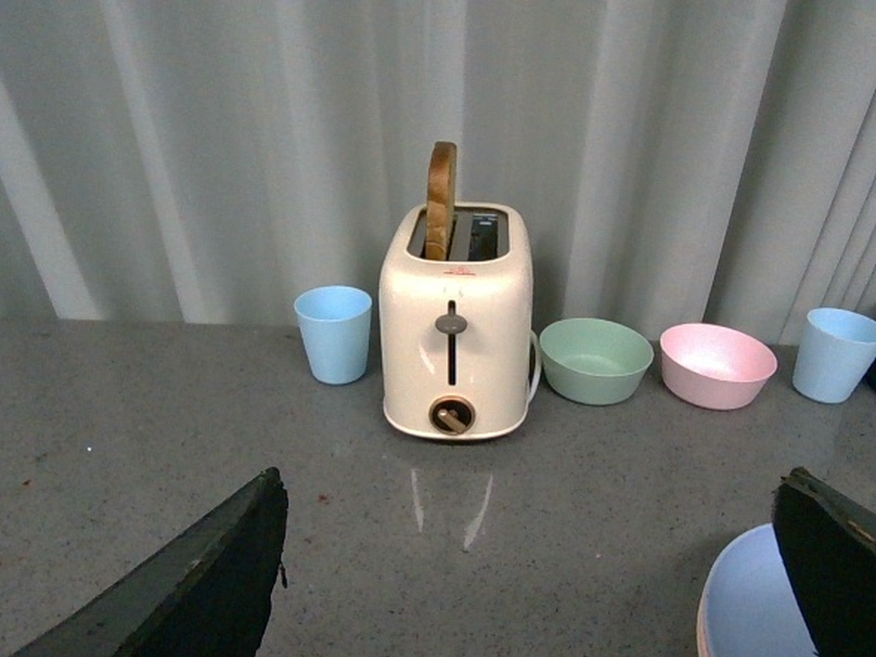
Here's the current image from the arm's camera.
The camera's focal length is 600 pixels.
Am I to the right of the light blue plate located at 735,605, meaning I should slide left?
no
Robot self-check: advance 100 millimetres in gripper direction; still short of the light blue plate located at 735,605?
yes
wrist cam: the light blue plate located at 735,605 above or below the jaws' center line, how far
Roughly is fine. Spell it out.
two hundred fifty-nine millimetres down
